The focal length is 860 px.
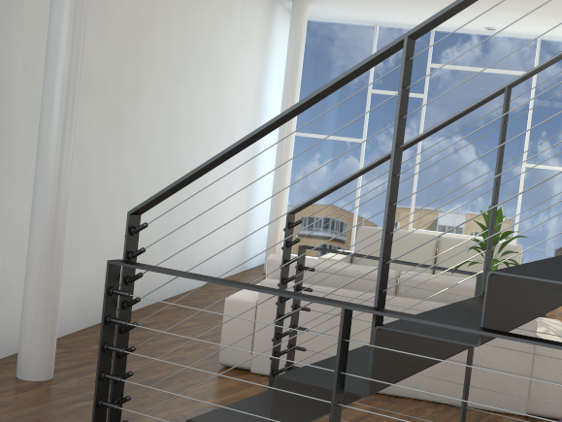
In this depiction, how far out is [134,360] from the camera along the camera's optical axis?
13.5ft

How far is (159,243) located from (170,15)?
1.44 meters

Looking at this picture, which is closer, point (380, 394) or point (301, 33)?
point (380, 394)

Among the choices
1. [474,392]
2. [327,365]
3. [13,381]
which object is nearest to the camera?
[327,365]

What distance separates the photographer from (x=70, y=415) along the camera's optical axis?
10.5ft

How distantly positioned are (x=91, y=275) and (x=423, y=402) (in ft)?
6.34

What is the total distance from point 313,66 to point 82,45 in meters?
5.10

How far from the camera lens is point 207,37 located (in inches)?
236

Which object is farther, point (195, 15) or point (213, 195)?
point (213, 195)

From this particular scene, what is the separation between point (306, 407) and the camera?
2257 mm

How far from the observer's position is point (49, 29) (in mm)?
3547

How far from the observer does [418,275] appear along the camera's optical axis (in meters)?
3.92

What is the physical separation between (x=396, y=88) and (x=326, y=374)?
6467mm

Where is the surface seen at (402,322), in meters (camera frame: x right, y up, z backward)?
(0.29, -0.27, -2.03)

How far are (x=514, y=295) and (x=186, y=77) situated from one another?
3997 millimetres

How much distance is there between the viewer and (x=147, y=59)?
5.06 meters

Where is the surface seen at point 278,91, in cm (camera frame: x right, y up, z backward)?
(-2, 111, -805)

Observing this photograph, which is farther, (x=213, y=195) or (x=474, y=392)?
(x=213, y=195)

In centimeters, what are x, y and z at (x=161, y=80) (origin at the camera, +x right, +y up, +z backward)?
(-73, 80, -531)

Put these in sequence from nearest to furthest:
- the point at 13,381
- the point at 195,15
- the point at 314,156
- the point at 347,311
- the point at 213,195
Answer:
the point at 347,311
the point at 13,381
the point at 195,15
the point at 213,195
the point at 314,156

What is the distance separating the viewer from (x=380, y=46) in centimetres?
835

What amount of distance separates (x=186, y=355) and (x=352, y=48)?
4852 millimetres

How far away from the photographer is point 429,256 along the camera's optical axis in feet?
21.3
